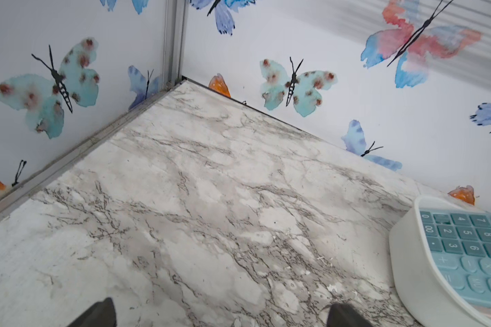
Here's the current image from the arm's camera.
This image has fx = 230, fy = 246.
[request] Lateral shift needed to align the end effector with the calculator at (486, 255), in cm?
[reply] Right: 28.3 centimeters.
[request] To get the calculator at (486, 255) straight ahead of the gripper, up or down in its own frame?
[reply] Down.
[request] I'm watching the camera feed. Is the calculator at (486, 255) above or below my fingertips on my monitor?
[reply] Above.
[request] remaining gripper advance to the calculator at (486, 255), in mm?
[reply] Around 122 millimeters.
